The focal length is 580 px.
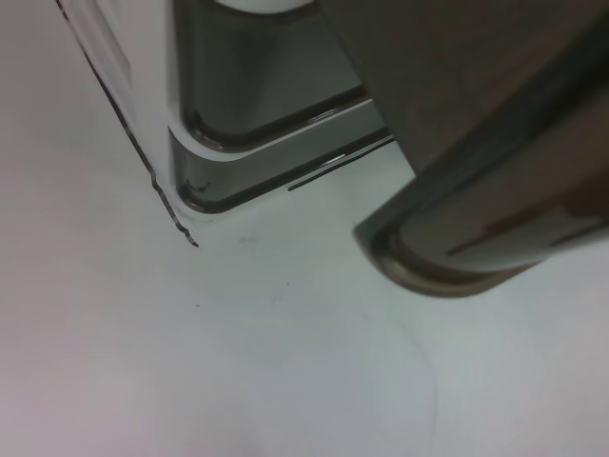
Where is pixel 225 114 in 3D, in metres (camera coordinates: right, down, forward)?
(-0.025, -0.038, 0.184)

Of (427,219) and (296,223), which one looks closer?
(427,219)

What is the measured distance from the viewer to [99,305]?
0.296 metres

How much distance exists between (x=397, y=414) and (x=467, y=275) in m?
0.225

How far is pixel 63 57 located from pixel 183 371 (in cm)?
17.3

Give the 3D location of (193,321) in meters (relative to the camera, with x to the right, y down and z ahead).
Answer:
(-0.057, 0.044, 0.300)

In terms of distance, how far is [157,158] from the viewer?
27.1 cm

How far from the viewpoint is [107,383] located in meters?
0.294

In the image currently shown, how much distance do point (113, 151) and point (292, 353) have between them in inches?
5.51

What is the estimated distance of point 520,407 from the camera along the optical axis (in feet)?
1.028

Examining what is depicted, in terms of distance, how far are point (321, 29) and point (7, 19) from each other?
0.231 metres

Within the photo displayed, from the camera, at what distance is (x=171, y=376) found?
0.297m

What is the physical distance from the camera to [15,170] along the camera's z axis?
0.298 m

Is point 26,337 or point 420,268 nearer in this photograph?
point 420,268

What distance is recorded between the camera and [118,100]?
0.985 feet

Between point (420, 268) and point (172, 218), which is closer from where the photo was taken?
point (420, 268)

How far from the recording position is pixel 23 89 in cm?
30.1

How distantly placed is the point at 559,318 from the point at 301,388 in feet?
0.478

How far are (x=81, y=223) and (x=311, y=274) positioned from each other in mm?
121

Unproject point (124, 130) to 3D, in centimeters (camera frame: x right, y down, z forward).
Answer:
(-9.3, -5.4, 30.4)

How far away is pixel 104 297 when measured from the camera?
0.297 m
